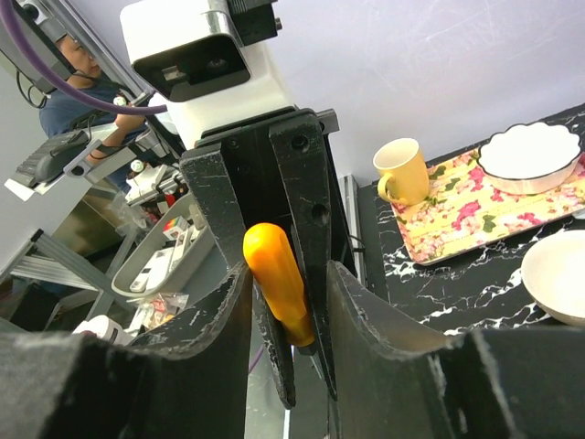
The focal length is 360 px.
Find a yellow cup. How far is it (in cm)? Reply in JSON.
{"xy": [398, 162], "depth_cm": 64.7}
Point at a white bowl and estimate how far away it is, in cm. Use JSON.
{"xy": [553, 265], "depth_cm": 42.6}
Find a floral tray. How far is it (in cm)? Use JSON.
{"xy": [463, 215], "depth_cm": 58.7}
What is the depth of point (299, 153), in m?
0.16
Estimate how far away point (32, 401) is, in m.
0.03
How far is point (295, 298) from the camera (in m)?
0.15
